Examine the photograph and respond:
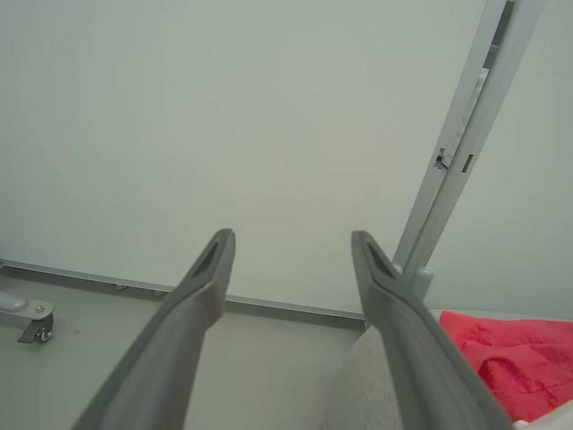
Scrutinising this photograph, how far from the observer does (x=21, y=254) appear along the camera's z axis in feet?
2.103

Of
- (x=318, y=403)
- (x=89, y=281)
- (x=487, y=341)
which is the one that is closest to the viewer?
(x=487, y=341)

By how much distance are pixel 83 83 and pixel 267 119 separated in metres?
0.309

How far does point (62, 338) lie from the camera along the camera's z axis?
23.21 inches

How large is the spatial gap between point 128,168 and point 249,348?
17.68 inches

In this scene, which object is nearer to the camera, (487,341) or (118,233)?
(487,341)

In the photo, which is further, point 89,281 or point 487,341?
point 89,281

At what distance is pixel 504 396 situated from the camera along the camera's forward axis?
21.6cm

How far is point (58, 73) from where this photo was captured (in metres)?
0.460

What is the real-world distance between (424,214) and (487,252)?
0.162m

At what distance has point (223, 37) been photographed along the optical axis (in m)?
0.430

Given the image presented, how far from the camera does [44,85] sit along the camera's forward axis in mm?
469

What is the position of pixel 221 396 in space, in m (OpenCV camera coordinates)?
(-0.121, 0.343, 0.546)

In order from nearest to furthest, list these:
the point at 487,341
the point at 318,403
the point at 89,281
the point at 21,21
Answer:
the point at 487,341
the point at 21,21
the point at 318,403
the point at 89,281

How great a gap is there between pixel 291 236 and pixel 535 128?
1.493ft

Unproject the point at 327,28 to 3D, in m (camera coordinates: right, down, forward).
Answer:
(0.061, -0.271, 0.420)

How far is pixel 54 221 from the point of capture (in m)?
0.597

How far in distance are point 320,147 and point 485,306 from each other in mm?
518

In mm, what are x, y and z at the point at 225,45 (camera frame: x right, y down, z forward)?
(-91, -255, 434)

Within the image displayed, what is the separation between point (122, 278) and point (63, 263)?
135 mm

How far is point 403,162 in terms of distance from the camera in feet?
1.686

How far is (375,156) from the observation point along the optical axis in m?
0.511

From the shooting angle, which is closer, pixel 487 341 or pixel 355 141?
pixel 487 341
